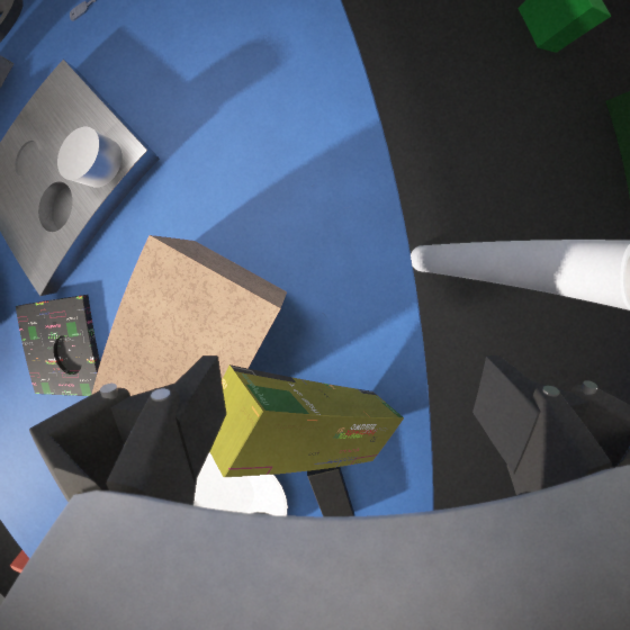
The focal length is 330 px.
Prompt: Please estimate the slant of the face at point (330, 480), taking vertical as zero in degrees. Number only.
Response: 90

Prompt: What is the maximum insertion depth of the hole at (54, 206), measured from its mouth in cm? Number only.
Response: 2.2

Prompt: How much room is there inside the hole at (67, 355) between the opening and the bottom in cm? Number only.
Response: 0.7

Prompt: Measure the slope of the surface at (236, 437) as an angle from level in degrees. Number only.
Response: 52

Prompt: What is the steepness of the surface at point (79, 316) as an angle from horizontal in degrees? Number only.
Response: 2

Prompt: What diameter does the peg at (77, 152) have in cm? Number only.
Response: 4.4

